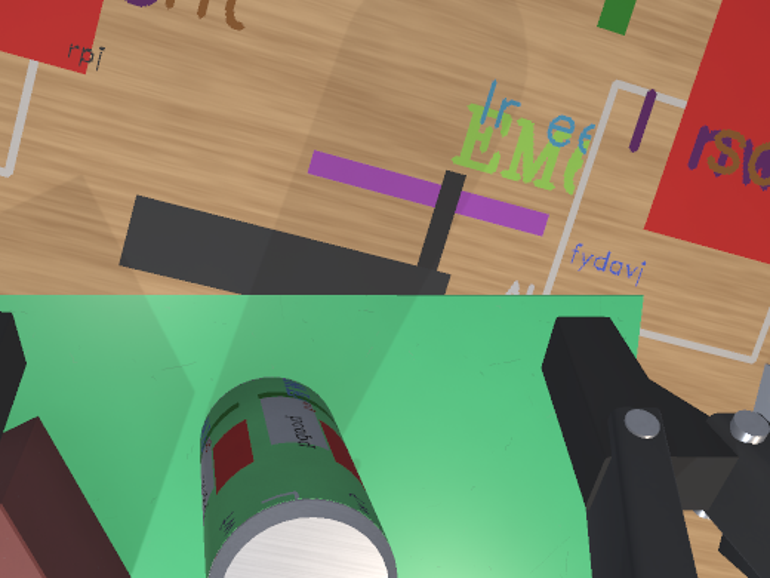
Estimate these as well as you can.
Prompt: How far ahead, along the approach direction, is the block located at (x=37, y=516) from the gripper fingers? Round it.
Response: 9 centimeters.

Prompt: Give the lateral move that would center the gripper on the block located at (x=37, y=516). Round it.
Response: Close to 10 centimeters left.

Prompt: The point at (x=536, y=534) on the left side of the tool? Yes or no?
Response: No

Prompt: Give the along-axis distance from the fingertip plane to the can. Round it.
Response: Close to 7 centimeters.

